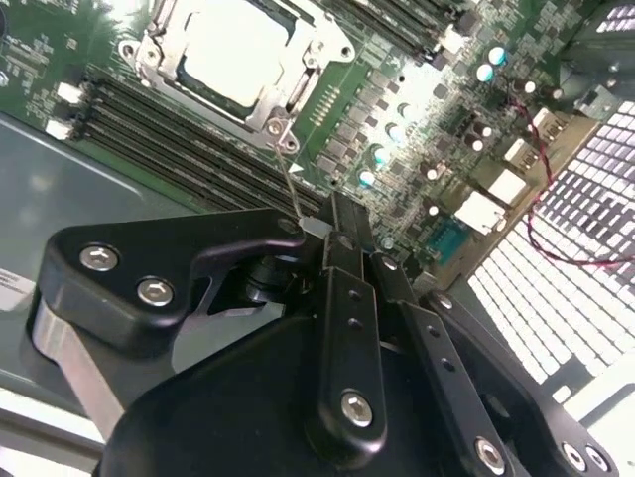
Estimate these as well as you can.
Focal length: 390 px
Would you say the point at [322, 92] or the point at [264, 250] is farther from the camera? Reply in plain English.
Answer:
Of the point at [322, 92] and the point at [264, 250], the one farther from the camera is the point at [322, 92].
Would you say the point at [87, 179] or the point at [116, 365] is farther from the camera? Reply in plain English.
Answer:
Of the point at [87, 179] and the point at [116, 365], the one farther from the camera is the point at [87, 179].
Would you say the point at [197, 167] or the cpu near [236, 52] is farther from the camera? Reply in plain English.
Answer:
Of the point at [197, 167] and the cpu near [236, 52], the one farther from the camera is the point at [197, 167].
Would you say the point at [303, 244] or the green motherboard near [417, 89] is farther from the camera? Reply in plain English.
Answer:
Of the point at [303, 244] and the green motherboard near [417, 89], the one farther from the camera is the green motherboard near [417, 89].
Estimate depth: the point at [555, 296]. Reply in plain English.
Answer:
The camera depth at the point at [555, 296] is 6.4 inches.
